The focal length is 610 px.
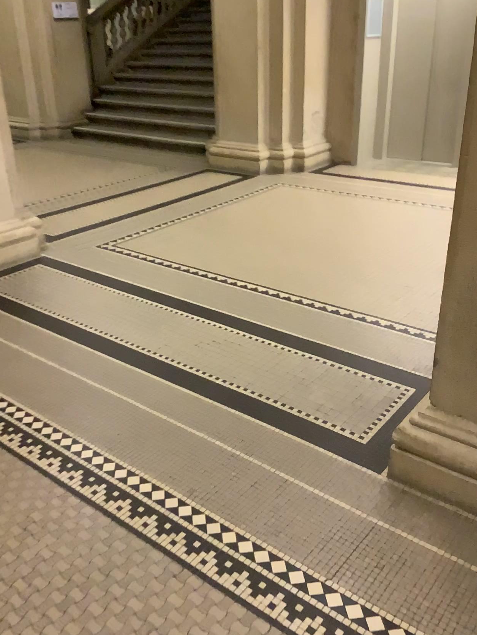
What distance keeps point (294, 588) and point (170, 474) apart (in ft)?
2.09

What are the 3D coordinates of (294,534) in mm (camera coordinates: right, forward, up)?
(176, 1941, -681)

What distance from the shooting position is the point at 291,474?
7.22 ft

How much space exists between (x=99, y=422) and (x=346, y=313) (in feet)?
4.97

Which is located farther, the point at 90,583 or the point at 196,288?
the point at 196,288

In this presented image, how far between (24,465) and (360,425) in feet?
4.25

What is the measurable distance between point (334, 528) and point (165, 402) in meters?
0.97

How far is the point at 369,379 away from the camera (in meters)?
2.72

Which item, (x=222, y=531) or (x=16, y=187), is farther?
(x=16, y=187)

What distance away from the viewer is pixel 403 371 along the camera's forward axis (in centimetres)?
278

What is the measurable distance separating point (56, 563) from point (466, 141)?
1.70 m

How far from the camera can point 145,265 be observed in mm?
4061

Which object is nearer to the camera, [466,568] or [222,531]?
[466,568]

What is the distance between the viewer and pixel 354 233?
4406mm

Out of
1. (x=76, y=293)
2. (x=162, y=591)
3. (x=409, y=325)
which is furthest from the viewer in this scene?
(x=76, y=293)

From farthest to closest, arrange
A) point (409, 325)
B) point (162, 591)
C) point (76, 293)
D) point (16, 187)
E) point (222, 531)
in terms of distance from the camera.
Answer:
1. point (16, 187)
2. point (76, 293)
3. point (409, 325)
4. point (222, 531)
5. point (162, 591)

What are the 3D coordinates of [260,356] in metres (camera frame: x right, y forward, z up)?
(0.10, 2.97, -0.19)

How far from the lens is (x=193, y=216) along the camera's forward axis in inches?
186

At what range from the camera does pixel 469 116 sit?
64.6 inches

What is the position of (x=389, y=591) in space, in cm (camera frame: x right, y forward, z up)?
(42, 173, -77)

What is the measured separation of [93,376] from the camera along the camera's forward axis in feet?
9.31

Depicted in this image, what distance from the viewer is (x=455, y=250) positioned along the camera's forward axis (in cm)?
178

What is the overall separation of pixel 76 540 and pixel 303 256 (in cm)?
263
